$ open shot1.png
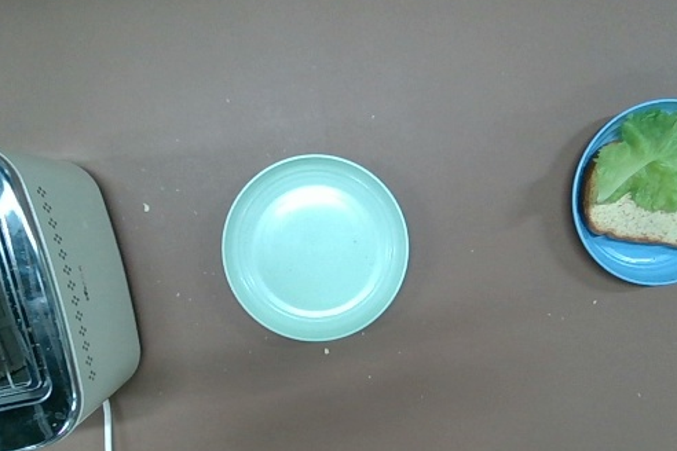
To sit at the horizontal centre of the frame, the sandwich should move left.
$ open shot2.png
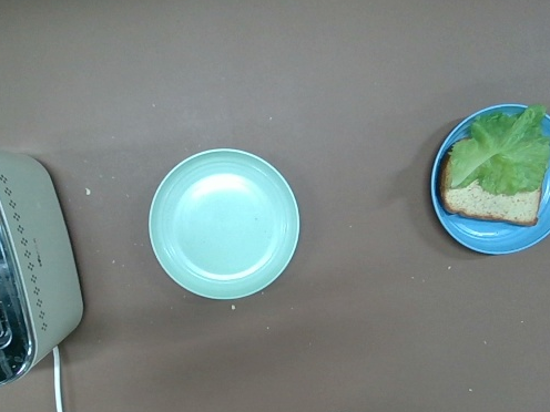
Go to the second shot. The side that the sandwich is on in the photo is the right.
